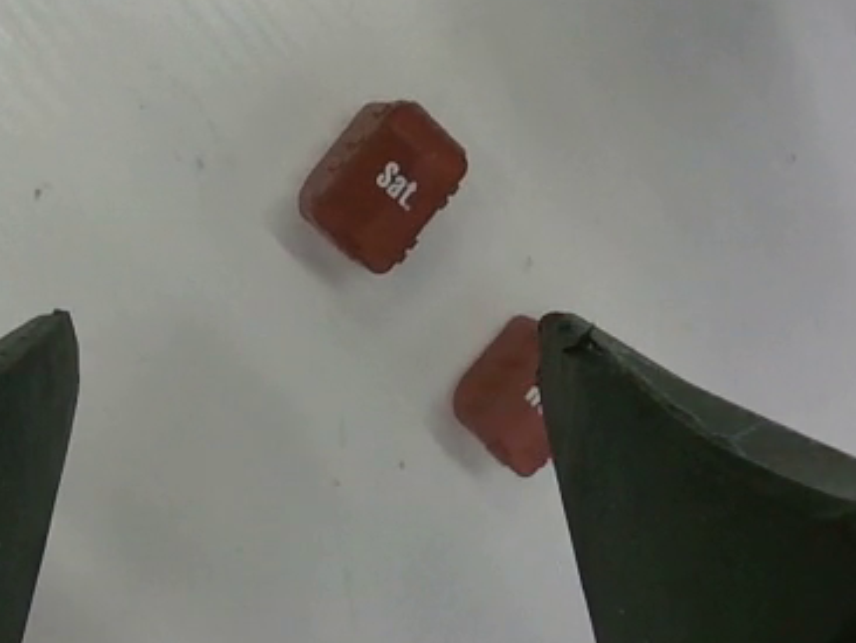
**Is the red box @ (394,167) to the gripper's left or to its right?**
Hmm, right.

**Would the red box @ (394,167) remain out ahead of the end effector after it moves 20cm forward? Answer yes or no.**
no

